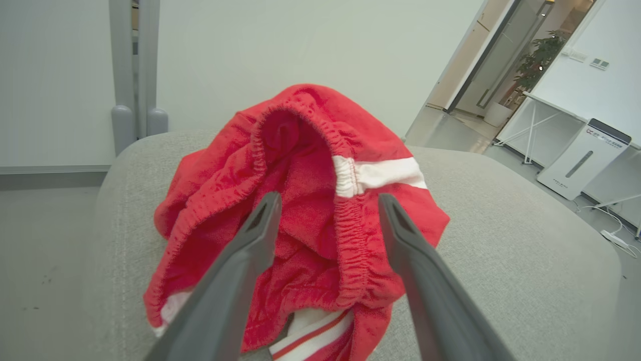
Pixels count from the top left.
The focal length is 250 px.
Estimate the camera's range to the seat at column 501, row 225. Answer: That's 398 mm.
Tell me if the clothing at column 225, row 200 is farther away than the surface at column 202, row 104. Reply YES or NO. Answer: NO
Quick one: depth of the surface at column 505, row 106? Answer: Looks like 4021 mm.
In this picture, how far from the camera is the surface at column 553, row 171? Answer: 2435 mm, roughly.
